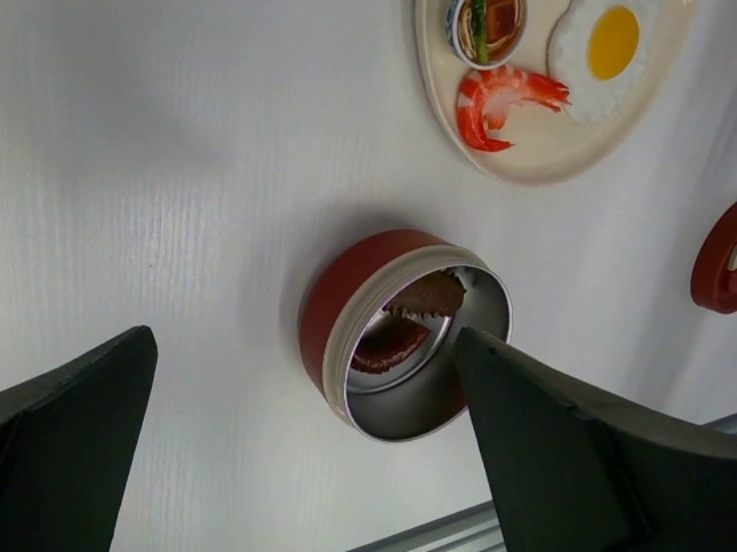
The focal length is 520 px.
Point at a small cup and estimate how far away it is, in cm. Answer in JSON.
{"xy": [409, 402], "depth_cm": 32.4}
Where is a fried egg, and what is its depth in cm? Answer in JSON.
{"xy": [601, 38], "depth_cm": 29.5}
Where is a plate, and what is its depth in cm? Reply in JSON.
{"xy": [555, 147], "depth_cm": 32.4}
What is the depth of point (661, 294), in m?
0.466
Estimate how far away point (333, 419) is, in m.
0.339
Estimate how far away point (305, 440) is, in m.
0.335
